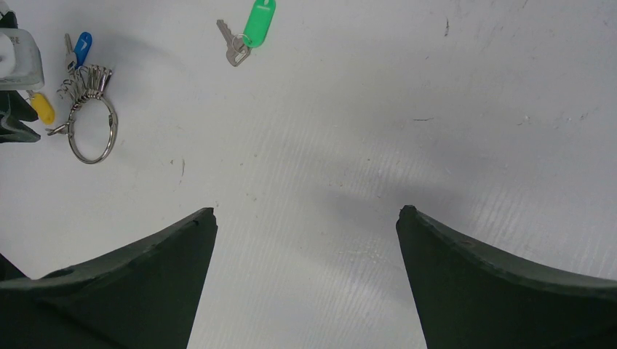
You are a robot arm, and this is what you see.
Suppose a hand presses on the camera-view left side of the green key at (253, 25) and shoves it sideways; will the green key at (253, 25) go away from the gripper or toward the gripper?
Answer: Toward the gripper.
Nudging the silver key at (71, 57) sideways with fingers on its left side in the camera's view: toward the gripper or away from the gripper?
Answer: Toward the gripper.
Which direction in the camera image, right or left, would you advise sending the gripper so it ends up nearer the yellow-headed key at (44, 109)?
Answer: Left.
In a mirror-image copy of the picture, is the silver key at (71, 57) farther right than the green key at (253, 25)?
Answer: Yes.
